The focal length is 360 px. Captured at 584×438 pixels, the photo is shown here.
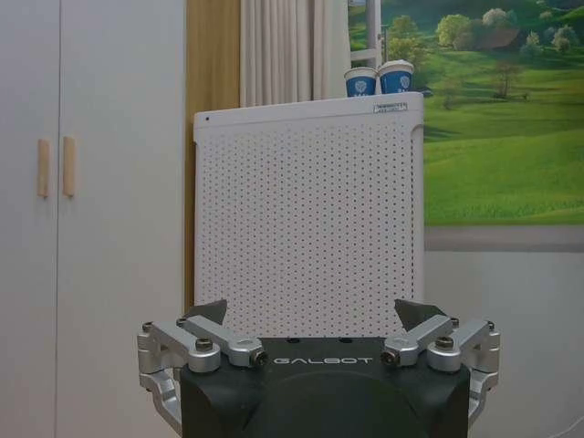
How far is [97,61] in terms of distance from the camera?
3.061 feet

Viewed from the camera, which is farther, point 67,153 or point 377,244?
point 67,153

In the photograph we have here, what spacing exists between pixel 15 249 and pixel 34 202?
0.15 m

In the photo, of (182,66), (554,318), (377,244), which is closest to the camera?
(377,244)

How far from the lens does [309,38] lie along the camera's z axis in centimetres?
116.3

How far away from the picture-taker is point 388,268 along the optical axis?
757 mm

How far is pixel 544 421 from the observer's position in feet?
3.59

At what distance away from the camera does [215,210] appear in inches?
33.84

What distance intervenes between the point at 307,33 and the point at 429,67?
16.43 inches

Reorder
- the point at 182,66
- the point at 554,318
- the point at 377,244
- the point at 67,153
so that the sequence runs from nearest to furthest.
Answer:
1. the point at 377,244
2. the point at 182,66
3. the point at 67,153
4. the point at 554,318

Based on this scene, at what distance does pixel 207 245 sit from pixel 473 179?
85.7cm

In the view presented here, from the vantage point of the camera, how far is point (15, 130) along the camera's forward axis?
1.00 metres

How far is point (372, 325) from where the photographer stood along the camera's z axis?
761mm

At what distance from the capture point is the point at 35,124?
0.98 metres

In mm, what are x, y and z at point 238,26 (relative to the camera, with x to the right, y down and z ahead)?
(-185, -659, 1177)

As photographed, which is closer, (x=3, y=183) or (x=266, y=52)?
(x=3, y=183)

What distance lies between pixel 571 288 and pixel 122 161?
4.377 ft

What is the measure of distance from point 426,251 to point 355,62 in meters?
0.69

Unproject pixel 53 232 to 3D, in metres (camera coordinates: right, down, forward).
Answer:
(-0.651, 0.019, 0.961)

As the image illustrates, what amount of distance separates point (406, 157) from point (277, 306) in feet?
1.41

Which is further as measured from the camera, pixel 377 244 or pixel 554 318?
pixel 554 318

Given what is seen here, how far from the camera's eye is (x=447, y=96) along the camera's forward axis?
3.841ft

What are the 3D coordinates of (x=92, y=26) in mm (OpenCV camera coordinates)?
(-533, -524, 937)
